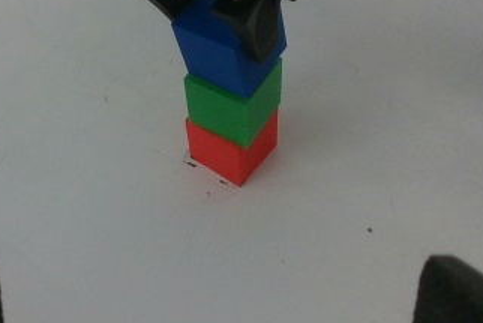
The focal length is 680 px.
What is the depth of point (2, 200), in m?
0.538
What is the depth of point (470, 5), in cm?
60.4
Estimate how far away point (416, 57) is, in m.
0.577
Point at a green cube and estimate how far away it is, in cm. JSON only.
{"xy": [227, 113], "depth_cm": 46.2}
